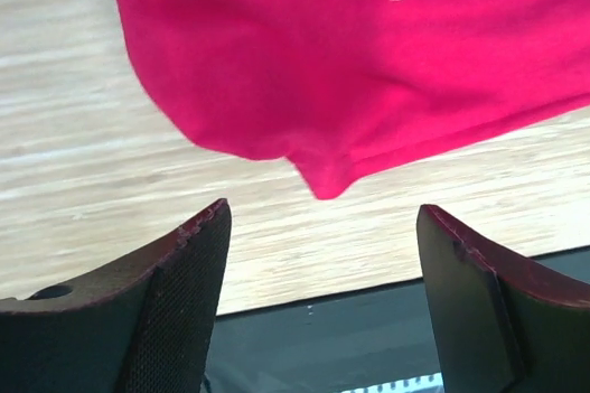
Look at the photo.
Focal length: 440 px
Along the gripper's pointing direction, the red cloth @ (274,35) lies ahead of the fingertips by 9.4 cm.
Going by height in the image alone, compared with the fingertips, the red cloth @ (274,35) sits higher.
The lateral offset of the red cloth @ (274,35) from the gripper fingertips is 2.5 cm left.
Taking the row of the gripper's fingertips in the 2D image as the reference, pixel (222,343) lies below it.
